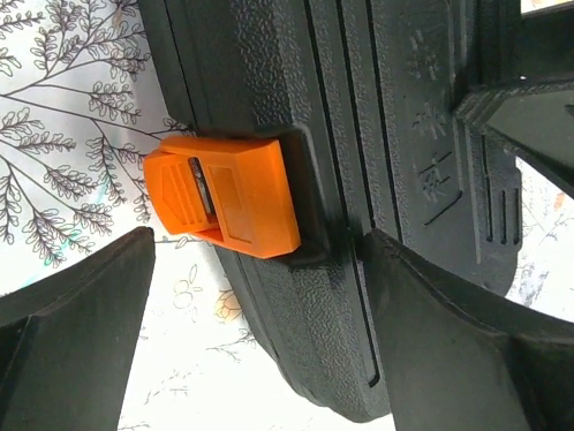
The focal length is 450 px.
Test item: indicate whether the plain orange latch is located left or right of the gripper. Tell me briefly.
Answer: Going by the photo, left.
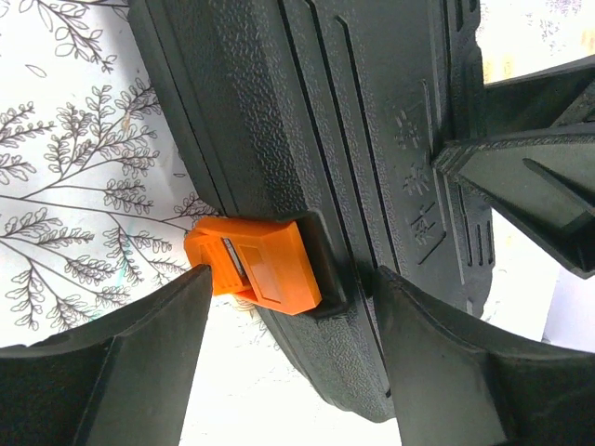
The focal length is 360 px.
Test item: indicate whether the plain orange latch is located left or right of the gripper. Tell me briefly.
Answer: Going by the photo, left.
